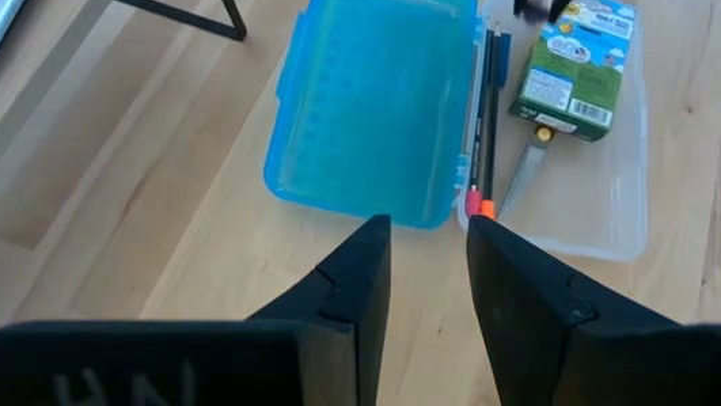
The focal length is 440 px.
Operator: To slip past the yellow-green crayon box at 576,64 without contact, should the gripper travel along the left or right part of the frame?
(a) right
(b) left
Robot: b
Operator: If this photo were cut into a left photo and a right photo, which one, left or right, would the yellow-green crayon box at 576,64 mostly be missing from?
(a) left
(b) right
Robot: a
